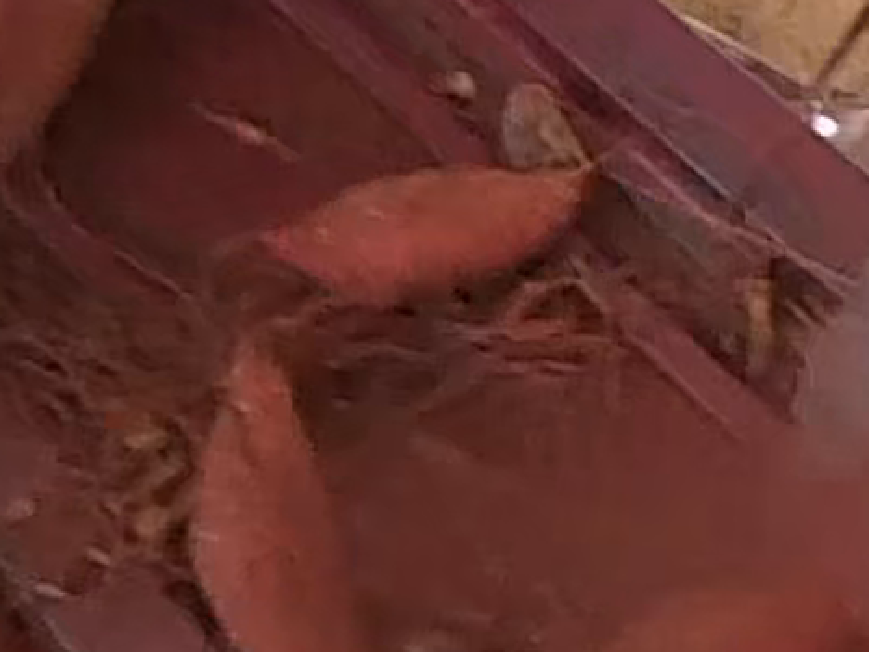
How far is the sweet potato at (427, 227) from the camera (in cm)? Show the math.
Endpoints: (271, 253), (595, 171)
Physical size ≈ 13.4 cm
Size in the image = √((595 - 271)² + (253 - 171)²) = 334 px
Focal length ≈ 1410 px
Distance = focal length × physical size / size in the image = 1410 × 13.4 / 334 = 56.6 cm
